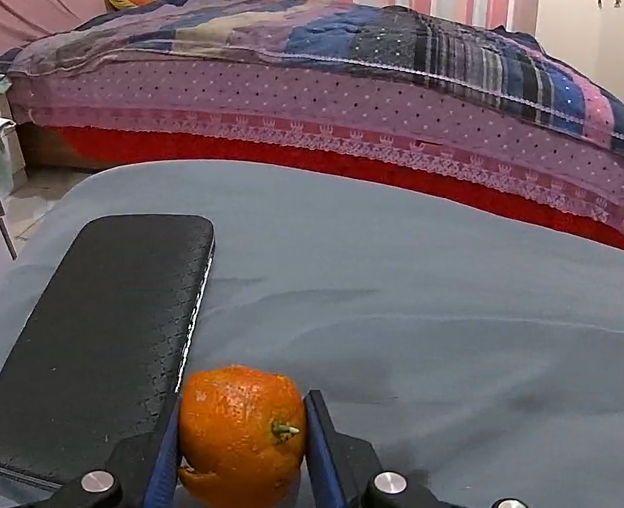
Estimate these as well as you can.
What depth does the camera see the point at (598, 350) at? 174 millimeters
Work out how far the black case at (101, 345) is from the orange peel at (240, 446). 93 millimeters
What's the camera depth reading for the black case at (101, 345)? 151 millimeters
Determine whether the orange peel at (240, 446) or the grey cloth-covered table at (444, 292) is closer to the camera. The orange peel
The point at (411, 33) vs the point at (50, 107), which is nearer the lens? The point at (411, 33)
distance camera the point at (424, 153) 982 millimeters
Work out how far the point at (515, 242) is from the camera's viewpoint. 252 millimeters
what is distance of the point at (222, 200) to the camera 255 millimeters
